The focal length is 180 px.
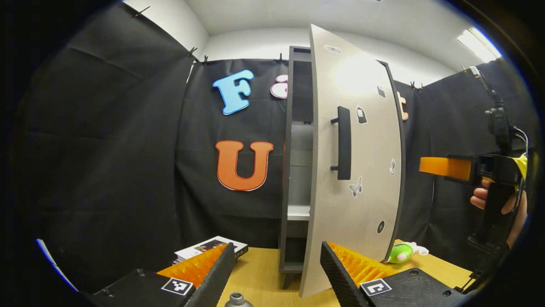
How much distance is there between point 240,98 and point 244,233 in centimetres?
86.0

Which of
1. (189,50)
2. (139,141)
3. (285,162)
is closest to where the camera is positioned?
(285,162)

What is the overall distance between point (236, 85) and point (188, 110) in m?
0.345

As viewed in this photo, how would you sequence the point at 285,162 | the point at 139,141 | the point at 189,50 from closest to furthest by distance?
1. the point at 285,162
2. the point at 139,141
3. the point at 189,50

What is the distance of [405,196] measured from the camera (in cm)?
87.7

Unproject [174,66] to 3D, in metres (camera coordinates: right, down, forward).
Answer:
(-0.602, -0.617, 0.823)

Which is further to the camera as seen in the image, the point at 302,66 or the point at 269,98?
the point at 269,98

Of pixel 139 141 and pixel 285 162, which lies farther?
pixel 139 141

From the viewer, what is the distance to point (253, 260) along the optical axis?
63.3 centimetres

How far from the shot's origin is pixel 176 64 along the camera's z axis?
0.833 m

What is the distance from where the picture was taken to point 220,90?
99.3cm

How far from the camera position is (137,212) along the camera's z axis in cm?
59.2

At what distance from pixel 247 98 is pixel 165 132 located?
1.694ft

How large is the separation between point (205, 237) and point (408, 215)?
1305 mm

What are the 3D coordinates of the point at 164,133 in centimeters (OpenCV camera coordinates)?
(-55.9, -13.1, 78.1)

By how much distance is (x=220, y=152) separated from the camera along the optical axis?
88.6cm

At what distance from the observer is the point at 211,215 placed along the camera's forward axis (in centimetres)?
82.6

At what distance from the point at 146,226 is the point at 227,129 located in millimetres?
719

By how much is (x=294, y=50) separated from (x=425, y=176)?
1.222 m

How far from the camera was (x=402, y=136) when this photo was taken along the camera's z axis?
0.425 meters

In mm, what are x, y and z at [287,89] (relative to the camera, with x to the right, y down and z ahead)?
(42, -215, 484)

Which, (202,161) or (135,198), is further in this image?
(202,161)

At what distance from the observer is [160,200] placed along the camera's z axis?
71.3 centimetres
